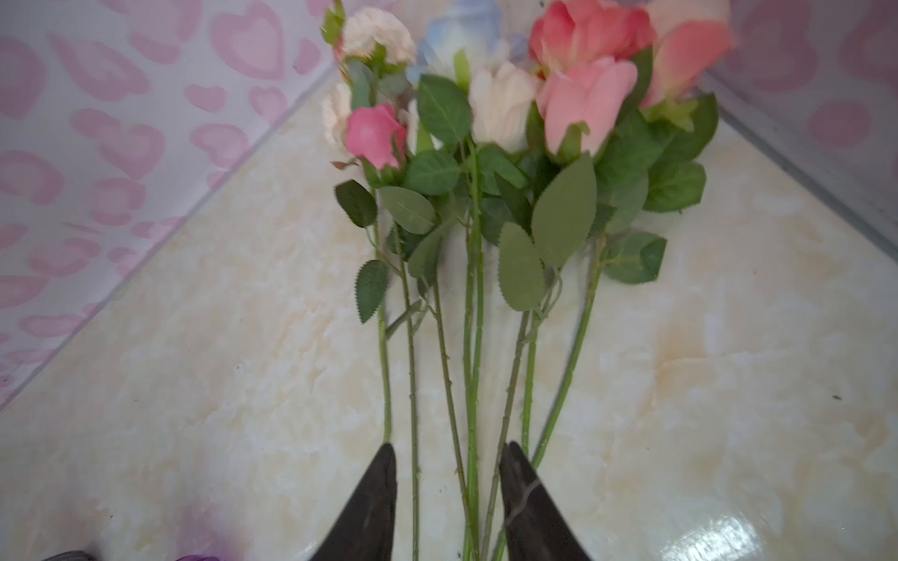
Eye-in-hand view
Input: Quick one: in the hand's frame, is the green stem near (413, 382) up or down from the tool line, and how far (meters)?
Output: 0.099 down
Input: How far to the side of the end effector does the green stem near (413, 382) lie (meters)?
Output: 0.025 to the left
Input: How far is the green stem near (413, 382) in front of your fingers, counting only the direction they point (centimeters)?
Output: 13.6
